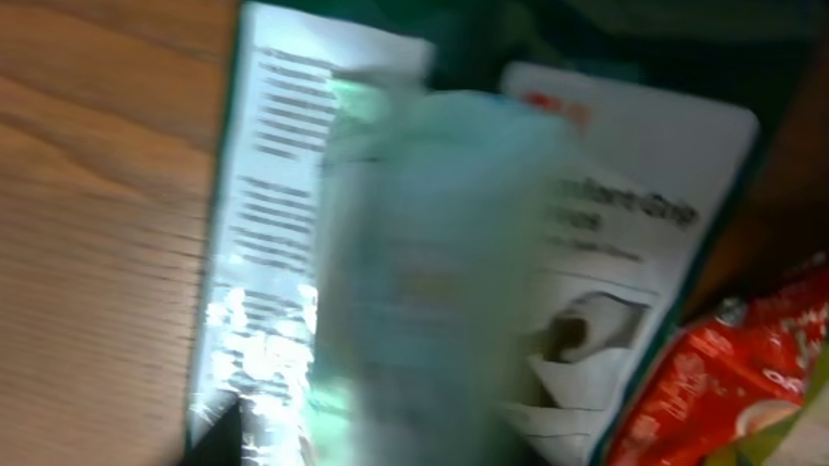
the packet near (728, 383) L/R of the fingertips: right
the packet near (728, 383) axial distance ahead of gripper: 1.1in
